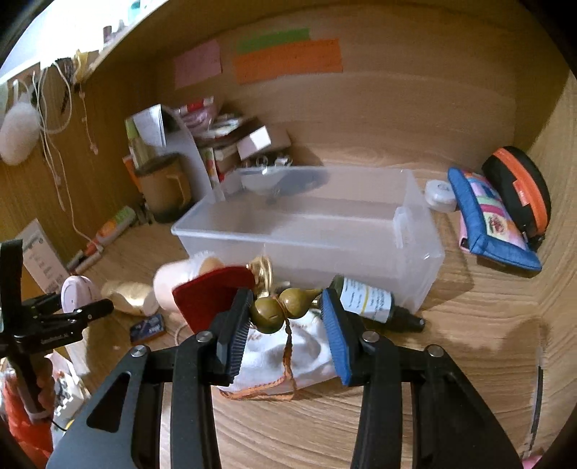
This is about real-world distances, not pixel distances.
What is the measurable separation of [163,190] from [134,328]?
23.7 cm

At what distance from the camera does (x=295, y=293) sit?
0.12 metres

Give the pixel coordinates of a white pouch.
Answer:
(285,355)

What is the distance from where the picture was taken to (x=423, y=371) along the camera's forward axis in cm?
5.8

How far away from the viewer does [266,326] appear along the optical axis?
0.345 feet

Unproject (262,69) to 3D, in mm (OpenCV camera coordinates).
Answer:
(-40, -311, 316)

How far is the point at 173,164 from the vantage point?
0.34 m

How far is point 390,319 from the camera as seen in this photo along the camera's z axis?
0.489 ft

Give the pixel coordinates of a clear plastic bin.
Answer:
(310,231)

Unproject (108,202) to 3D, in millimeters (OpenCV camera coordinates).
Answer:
(-397, -86, 379)

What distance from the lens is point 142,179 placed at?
0.32 m

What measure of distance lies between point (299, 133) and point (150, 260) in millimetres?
337

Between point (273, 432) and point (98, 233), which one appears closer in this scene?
point (273, 432)

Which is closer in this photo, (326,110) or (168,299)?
(168,299)

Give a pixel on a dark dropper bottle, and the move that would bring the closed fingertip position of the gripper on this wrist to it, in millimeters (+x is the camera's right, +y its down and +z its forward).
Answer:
(375,301), offset (68, 10, 25)

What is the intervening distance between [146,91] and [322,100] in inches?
17.39

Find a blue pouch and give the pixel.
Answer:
(487,220)

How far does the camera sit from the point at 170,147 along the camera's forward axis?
357 mm

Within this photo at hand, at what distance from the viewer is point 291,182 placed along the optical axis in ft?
1.01

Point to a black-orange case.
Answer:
(519, 191)

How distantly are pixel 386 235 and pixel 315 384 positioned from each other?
20.2 cm

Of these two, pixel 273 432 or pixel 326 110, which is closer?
pixel 273 432

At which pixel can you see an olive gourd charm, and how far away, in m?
[281, 310], 0.113 m
